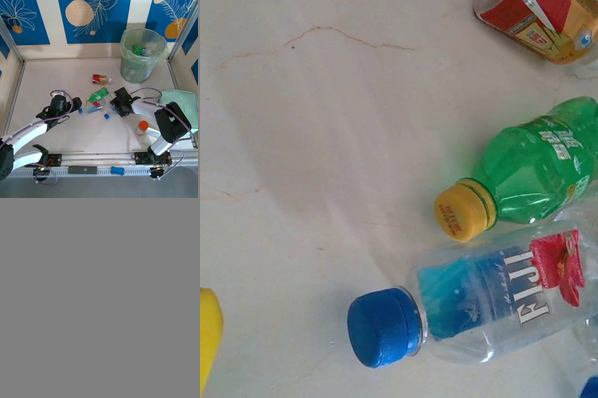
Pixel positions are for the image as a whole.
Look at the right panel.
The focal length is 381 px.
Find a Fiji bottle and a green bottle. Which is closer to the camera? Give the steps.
Fiji bottle: at (499, 297), depth ≈ 17.5 cm
Green bottle: at (548, 161), depth ≈ 21.7 cm
Comparison: 17.5 < 21.7
Closer to the camera: Fiji bottle
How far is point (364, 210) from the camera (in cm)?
21.0
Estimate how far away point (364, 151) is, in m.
0.219
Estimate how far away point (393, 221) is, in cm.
21.8
